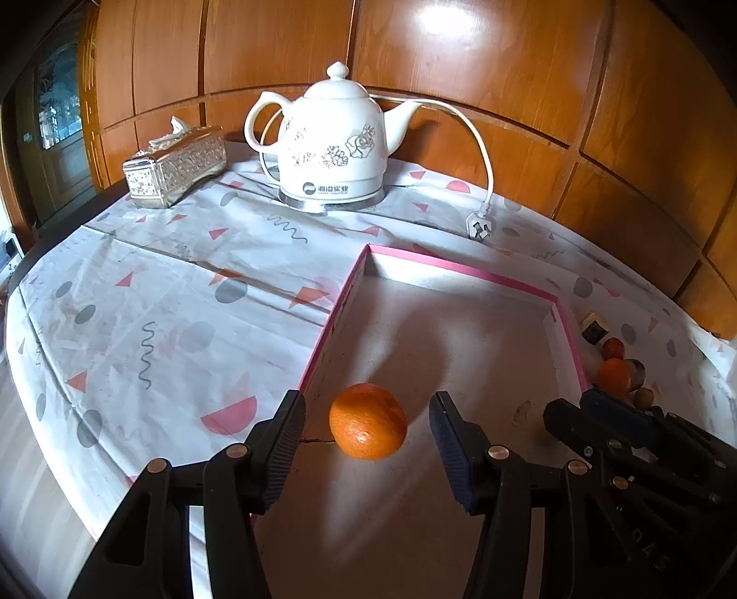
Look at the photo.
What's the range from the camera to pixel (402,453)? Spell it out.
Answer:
Fifteen centimetres
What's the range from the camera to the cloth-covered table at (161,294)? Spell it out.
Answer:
Twenty-two centimetres
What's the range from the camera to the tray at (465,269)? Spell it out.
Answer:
Twenty-four centimetres
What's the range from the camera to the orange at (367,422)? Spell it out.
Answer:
Twelve centimetres
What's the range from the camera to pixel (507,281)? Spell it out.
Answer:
Twenty-three centimetres
